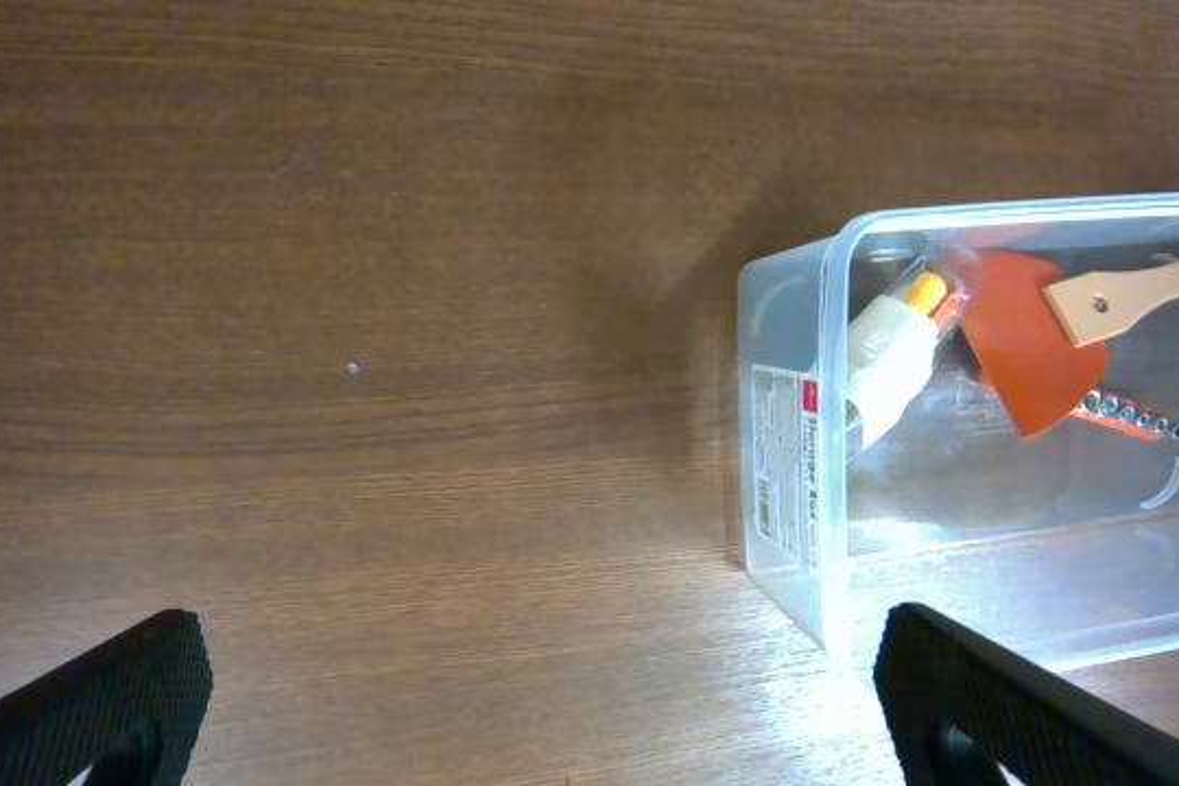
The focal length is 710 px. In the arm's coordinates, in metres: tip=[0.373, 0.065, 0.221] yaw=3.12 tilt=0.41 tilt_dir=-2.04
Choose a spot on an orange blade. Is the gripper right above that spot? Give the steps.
Orange blade: pixel (1042, 372)
Spot straight below the gripper: (450, 423)
Error right in the picture ≈ 0.286 m
Error up in the picture ≈ 0.026 m
Picture right, in the arm's axes = (cos(yaw), sin(yaw)) = (cos(3.12), sin(3.12)) = (-1.000, 0.022)
Picture up, in the arm's axes = (-sin(yaw), cos(yaw)) = (-0.022, -1.000)
Move = error right * picture right + error up * picture up = 0.286 * (-1.000, 0.022) + 0.026 * (-0.022, -1.000) = (-0.287, -0.020) m
Goal = tip + move = (0.373, 0.065) + (-0.287, -0.020) = (0.086, 0.045) m
Length of the move = sqrt((-0.287)^2 + (-0.020)^2) = 0.288 m
Lined up (within 0.02 m)? 0.288 >= 0.02, so no
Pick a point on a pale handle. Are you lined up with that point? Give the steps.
Pale handle: pixel (1101, 302)
Spot straight below the gripper: (450, 423)
Error right in the picture ≈ 0.327 m
Error up in the picture ≈ 0.061 m
Picture right, in the arm's axes = (cos(yaw), sin(yaw)) = (cos(3.12), sin(3.12)) = (-1.000, 0.022)
Picture up, in the arm's axes = (-sin(yaw), cos(yaw)) = (-0.022, -1.000)
Move = error right * picture right + error up * picture up = 0.327 * (-1.000, 0.022) + 0.061 * (-0.022, -1.000) = (-0.328, -0.054) m
Goal = tip + move = (0.373, 0.065) + (-0.328, -0.054) = (0.045, 0.011) m
Length of the move = sqrt((-0.328)^2 + (-0.054)^2) = 0.332 m
Lined up (within 0.02 m)? 0.332 >= 0.02, so no
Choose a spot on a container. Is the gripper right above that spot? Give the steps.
Container: pixel (1062, 536)
Spot straight below the gripper: (450, 423)
Error right in the picture ≈ 0.347 m
Error up in the picture ≈ -0.071 m
Picture right, in the arm's axes = (cos(yaw), sin(yaw)) = (cos(3.12), sin(3.12)) = (-1.000, 0.022)
Picture up, in the arm's axes = (-sin(yaw), cos(yaw)) = (-0.022, -1.000)
Move = error right * picture right + error up * picture up = 0.347 * (-1.000, 0.022) + (-0.071) * (-0.022, -1.000) = (-0.345, 0.079) m
Goal = tip + move = (0.373, 0.065) + (-0.345, 0.079) = (0.028, 0.144) m
Length of the move = sqrt((-0.345)^2 + 0.079^2) = 0.354 m
Lined up (within 0.02 m)? 0.354 >= 0.02, so no
